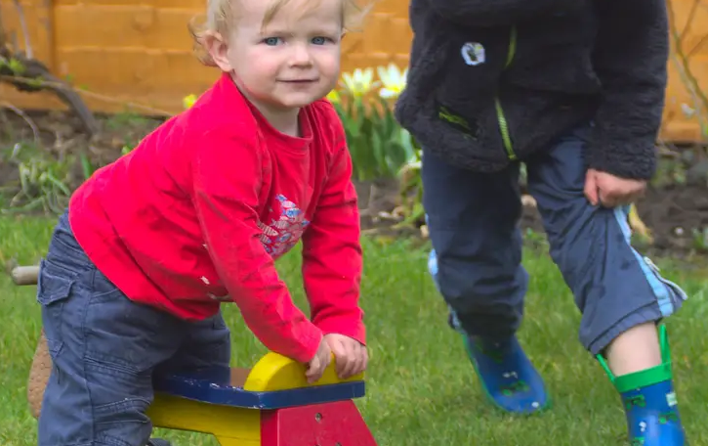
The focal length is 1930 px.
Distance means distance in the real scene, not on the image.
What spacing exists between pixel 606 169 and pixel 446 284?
1.90 feet

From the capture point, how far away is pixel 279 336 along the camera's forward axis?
351cm

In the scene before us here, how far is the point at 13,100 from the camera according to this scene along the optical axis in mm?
9094

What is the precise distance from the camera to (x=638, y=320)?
4205 mm

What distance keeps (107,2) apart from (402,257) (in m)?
3.27

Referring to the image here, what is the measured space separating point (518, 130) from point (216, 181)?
1.07m

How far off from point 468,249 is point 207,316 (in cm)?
99

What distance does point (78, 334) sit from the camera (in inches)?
143

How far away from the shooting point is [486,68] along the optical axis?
169 inches

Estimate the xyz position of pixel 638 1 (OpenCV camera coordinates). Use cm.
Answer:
(62, -48, 422)

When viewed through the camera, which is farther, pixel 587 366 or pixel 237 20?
pixel 587 366

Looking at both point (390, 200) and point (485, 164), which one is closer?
point (485, 164)

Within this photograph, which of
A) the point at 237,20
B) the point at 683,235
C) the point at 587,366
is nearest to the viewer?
the point at 237,20

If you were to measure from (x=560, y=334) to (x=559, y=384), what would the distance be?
0.43m

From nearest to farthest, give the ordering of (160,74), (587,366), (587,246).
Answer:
(587,246) → (587,366) → (160,74)

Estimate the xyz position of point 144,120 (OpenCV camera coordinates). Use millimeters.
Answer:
(-941, -457, 8699)

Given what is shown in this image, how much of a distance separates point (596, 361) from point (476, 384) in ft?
1.39

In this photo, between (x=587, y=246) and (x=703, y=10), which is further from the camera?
(x=703, y=10)

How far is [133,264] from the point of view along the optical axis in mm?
3630

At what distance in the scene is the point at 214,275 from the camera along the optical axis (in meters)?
3.61

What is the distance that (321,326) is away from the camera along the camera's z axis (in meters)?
3.69

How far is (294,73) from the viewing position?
3.44 meters

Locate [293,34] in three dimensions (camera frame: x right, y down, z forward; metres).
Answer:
(-0.11, -0.34, 3.46)
